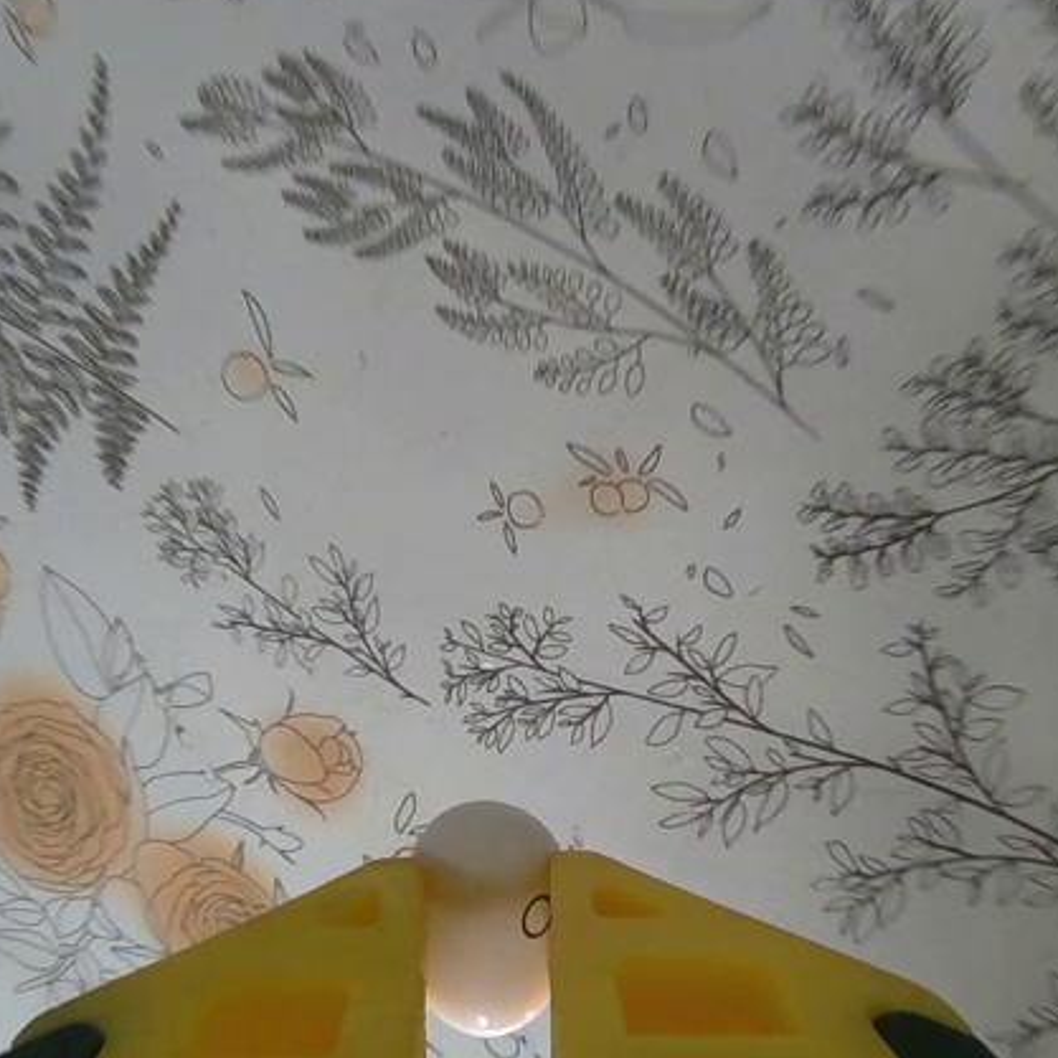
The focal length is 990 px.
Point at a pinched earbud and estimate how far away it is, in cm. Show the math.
Position in the image: (483, 940)
Edges: (487, 803), (487, 1036)
Size in pixels = 1036 - 803 = 233 px
Actual size ≈ 2.0 cm
Distance = focal length * actual size / size in pixels = 990 * 2.0 / 233 = 8.5 cm
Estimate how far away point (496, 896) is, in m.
0.087
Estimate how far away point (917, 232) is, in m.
0.132
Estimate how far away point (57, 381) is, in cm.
17.6
